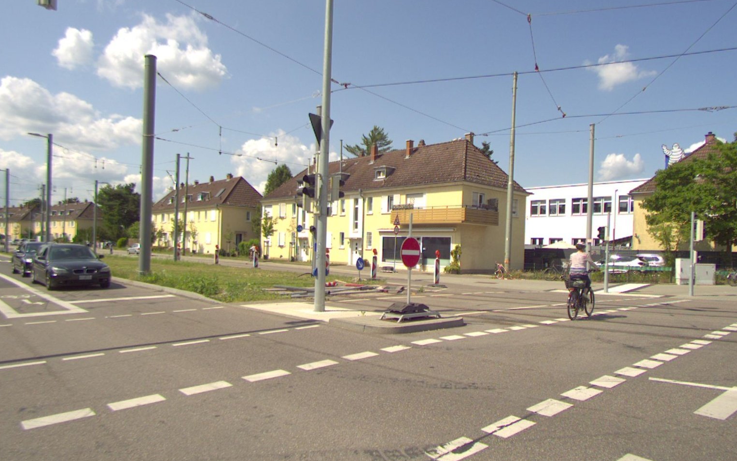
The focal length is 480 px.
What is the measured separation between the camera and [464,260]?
3362cm

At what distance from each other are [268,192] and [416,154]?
2716 cm

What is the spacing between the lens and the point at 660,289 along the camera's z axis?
21.9m

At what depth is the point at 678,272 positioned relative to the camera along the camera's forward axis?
90.5 feet

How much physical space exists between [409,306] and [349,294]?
359cm

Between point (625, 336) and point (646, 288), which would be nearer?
point (625, 336)

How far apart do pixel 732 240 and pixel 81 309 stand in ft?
112

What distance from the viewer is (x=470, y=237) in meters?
34.1

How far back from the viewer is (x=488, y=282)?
24.6 m

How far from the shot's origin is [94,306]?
11930mm

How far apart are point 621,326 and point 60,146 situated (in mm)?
37167

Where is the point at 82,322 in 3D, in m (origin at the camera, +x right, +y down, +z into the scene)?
(-5.69, 1.76, 9.54)

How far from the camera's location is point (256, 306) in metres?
11.8

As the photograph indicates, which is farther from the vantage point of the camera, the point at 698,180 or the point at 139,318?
the point at 698,180

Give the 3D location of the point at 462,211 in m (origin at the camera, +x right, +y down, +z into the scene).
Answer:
(6.30, -1.26, 32.24)

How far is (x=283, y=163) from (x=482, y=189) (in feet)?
120

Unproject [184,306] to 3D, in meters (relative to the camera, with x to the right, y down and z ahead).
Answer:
(-4.58, 1.82, 11.95)

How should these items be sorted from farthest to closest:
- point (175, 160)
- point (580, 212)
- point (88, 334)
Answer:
point (580, 212)
point (175, 160)
point (88, 334)

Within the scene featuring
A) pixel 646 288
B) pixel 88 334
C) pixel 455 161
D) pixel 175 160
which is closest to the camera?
pixel 88 334

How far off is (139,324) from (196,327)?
1.37 meters

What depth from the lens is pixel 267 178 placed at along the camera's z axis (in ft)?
210

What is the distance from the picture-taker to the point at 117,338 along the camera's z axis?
782 cm

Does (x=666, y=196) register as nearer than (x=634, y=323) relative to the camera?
No
